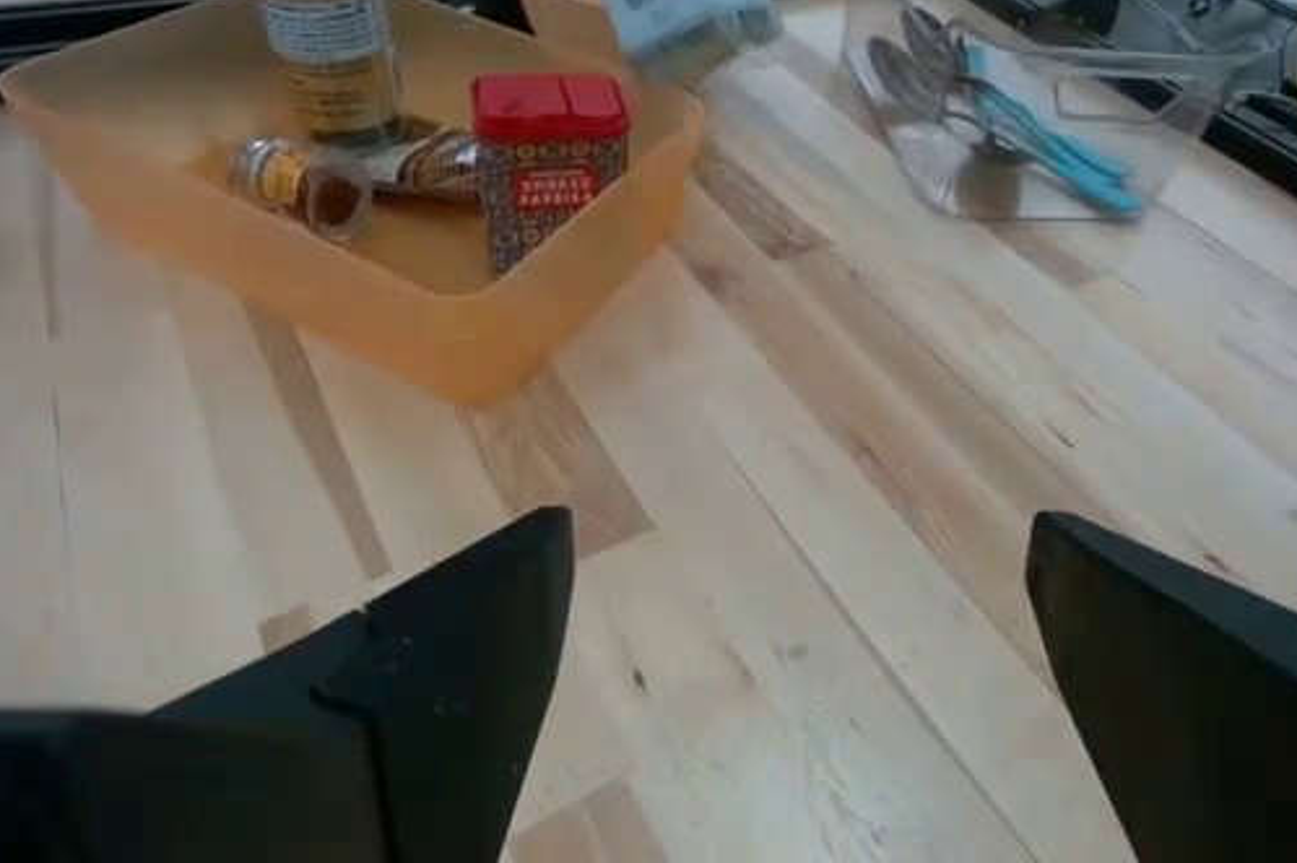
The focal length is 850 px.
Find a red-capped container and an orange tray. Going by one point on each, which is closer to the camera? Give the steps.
Red-capped container: at (549, 118), depth ≈ 35.3 cm
Orange tray: at (139, 105), depth ≈ 42.1 cm
Comparison: 35.3 < 42.1
Closer to the camera: red-capped container
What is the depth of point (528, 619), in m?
0.088
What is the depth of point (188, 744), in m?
0.041
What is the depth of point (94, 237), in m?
0.395
